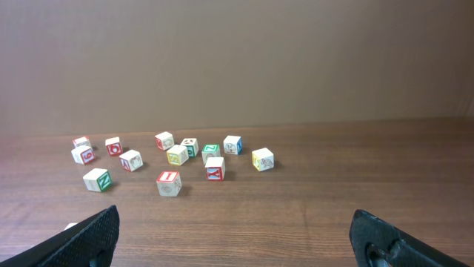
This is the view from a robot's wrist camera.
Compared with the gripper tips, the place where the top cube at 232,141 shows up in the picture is higher.
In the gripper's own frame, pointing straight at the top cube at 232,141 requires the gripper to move down.
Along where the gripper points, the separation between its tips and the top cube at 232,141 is 37.7 centimetres.
